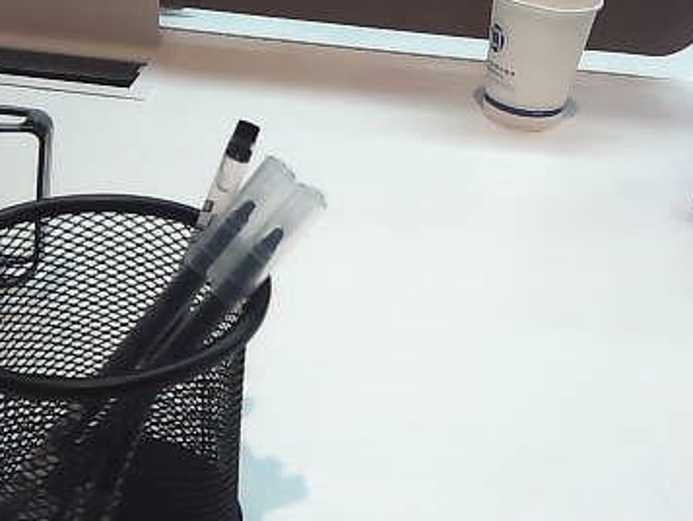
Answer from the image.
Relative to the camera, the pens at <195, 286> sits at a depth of 23.6 cm.
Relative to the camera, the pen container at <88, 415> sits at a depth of 20.1 cm.
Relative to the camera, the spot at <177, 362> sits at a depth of 20.3 cm.
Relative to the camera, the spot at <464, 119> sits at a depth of 61.0 cm.
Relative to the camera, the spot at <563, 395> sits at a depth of 36.3 cm.
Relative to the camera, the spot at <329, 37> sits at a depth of 72.0 cm.
